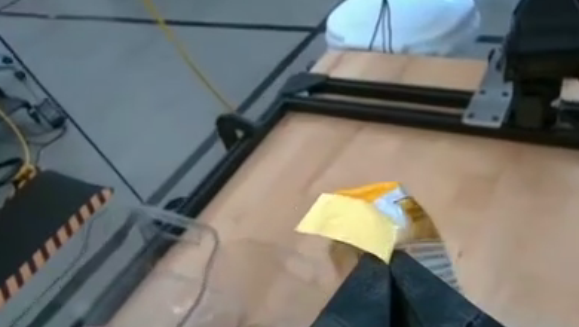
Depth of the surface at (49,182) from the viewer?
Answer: 248.5 cm
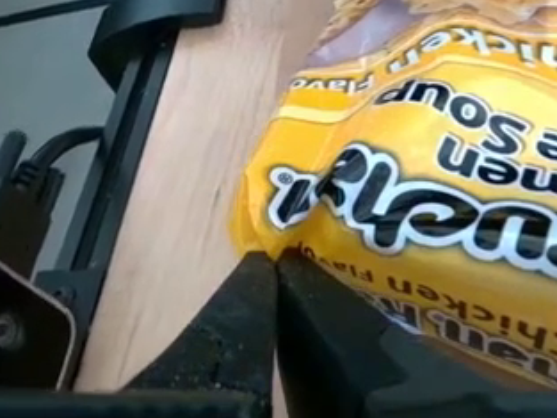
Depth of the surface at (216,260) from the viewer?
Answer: 16.0 cm
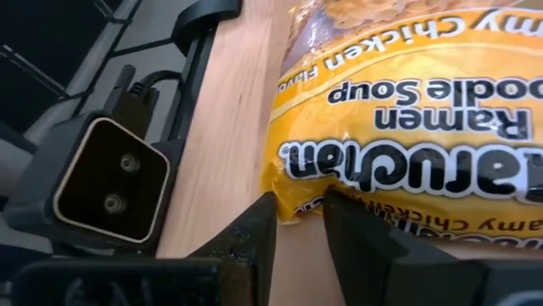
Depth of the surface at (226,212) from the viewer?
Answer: 12.5 cm
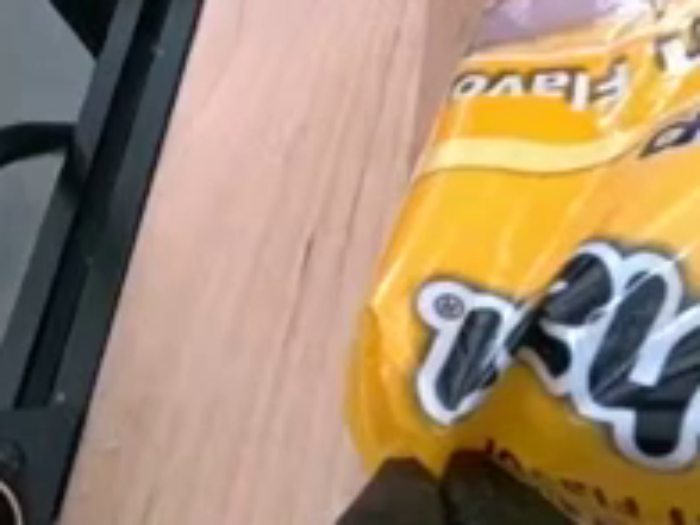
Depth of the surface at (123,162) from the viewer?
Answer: 19.6 cm
